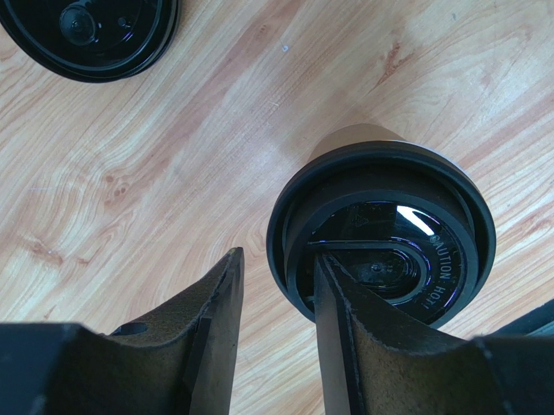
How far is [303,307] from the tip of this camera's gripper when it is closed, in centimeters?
2.2

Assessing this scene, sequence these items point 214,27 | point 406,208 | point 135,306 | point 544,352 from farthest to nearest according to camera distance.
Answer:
1. point 135,306
2. point 214,27
3. point 406,208
4. point 544,352

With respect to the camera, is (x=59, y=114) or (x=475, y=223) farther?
(x=59, y=114)

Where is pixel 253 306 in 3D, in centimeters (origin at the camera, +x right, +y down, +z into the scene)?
(-1.9, 7.8, 29.3)

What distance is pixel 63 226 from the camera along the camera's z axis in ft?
0.915

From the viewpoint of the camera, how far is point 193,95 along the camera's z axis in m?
0.227

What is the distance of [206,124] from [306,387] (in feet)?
0.781

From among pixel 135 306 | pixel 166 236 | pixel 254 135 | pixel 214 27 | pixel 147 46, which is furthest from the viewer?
pixel 135 306

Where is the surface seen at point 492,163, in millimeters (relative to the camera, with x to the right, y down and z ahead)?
(131, -27, 226)

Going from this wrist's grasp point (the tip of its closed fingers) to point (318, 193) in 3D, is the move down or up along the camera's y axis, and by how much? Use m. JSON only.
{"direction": "up", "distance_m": 0.026}

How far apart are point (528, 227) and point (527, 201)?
2.0cm

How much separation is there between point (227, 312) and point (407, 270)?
7.6cm

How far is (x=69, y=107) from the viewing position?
23.9 centimetres

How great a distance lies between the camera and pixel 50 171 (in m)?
0.260

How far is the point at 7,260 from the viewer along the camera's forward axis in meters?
0.298

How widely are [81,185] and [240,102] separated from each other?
13.0 cm

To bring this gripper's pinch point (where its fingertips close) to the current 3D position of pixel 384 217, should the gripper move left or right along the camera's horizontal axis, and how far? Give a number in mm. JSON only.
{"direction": "right", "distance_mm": 37}

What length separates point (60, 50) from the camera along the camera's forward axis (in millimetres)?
195

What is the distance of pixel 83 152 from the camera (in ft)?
0.824

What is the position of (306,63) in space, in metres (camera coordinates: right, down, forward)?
(0.017, -0.082, 0.213)

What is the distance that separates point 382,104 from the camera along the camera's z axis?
0.715ft

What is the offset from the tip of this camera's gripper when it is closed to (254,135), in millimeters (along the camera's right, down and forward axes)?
(-15, -65, 85)

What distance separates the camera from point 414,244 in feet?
0.440

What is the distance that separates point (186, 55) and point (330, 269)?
0.163 m

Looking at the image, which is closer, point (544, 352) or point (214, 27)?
point (544, 352)

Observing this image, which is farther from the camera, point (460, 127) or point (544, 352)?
point (460, 127)

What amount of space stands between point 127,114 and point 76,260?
129mm
